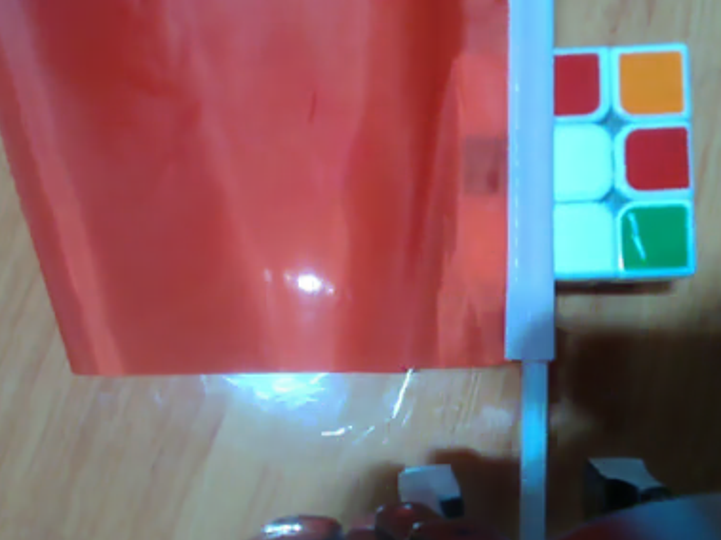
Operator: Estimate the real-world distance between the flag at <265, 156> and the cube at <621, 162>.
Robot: Somewhere around 10.1 cm.
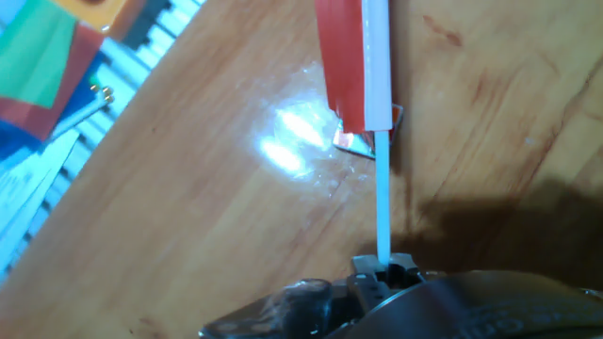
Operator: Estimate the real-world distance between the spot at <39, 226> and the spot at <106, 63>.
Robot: Somewhere around 20.8 cm.
